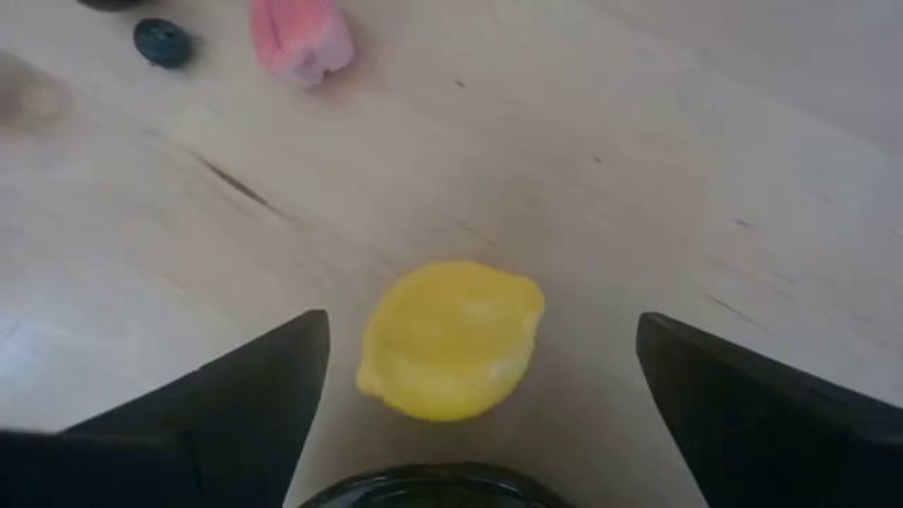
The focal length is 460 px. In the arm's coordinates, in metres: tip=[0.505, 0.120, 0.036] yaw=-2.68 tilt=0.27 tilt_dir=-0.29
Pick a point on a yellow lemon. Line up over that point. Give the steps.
Yellow lemon: at (449, 333)
Going straight down, the gripper lands at: (502, 318)
Error right in the picture ≈ -0.013 m
Error up in the picture ≈ -0.004 m
Picture right, in the arm's axes = (cos(yaw), sin(yaw)) = (cos(-2.68), sin(-2.68)) = (-0.895, -0.445)
Picture up, in the arm's axes = (-sin(yaw), cos(yaw)) = (0.445, -0.895)
Move = error right × picture right + error up × picture up = -0.013 × (-0.895, -0.445) + (-0.004) × (0.445, -0.895) = (0.010, 0.009) m
Goal = tip + move = (0.505, 0.120) + (0.010, 0.009) = (0.515, 0.129) m
Distance to move = √(0.010² + 0.009²) = 0.013 m
Already lined up (within 0.02 m)? 0.013 < 0.02, so yes
